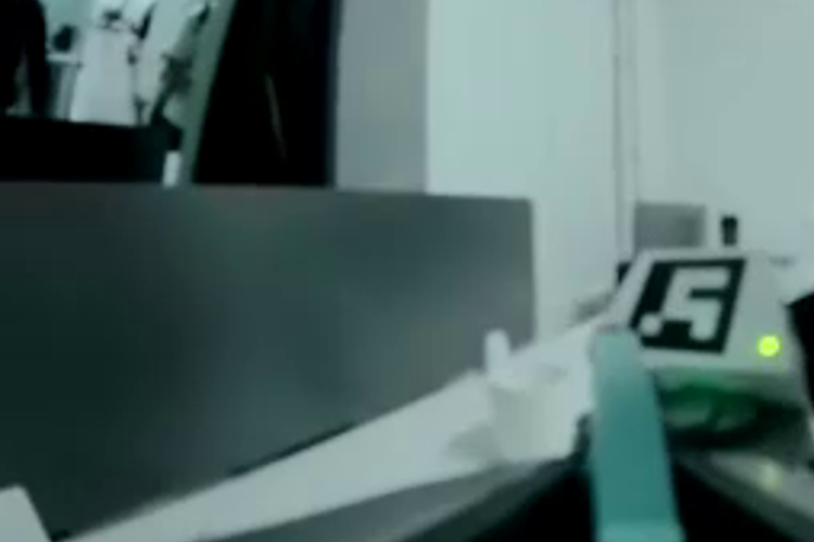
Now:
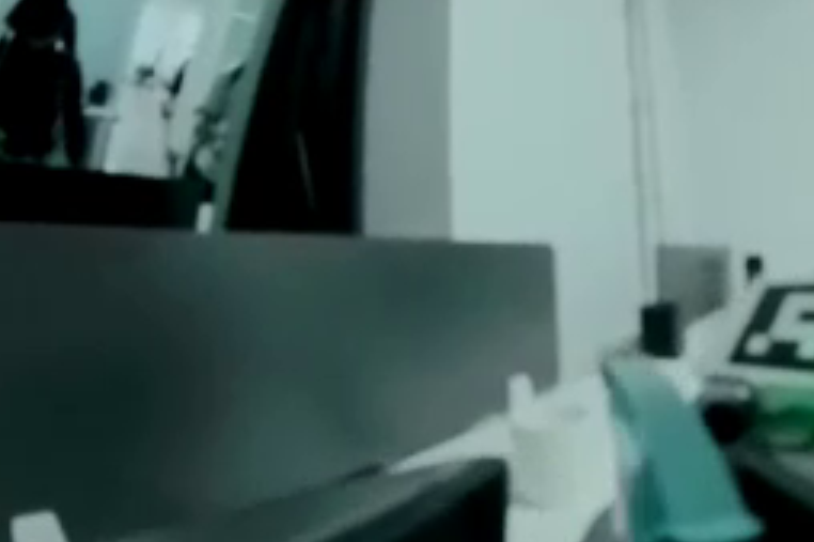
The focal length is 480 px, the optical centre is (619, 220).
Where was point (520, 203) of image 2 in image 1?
[499, 156]
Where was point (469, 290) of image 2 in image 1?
[445, 244]
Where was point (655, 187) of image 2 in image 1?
[633, 142]
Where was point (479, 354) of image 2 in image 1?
[456, 310]
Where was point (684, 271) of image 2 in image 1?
[661, 228]
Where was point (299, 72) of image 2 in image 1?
[272, 15]
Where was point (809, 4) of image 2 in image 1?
out of view
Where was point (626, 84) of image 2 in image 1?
[609, 37]
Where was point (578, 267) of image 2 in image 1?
[556, 223]
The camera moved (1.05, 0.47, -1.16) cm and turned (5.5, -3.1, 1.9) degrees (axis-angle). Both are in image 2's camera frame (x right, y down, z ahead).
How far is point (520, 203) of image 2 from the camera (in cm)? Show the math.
Same point in image 1: (499, 156)
Lens distortion: small
With the camera's turn undone = (499, 156) rotated by (-5.5, 3.1, -1.9) degrees = (526, 206)
Shift in x = 526 − 520 = 6 px, too small to triangulate
Depth ≈ 102.0 cm
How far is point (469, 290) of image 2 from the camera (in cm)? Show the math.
Same point in image 1: (445, 244)
Lens distortion: small
With the camera's turn undone = (445, 244) rotated by (-5.5, 3.1, -1.9) degrees = (474, 295)
Shift in x = 474 − 469 = 5 px, too small to triangulate
Depth ≈ 58.1 cm
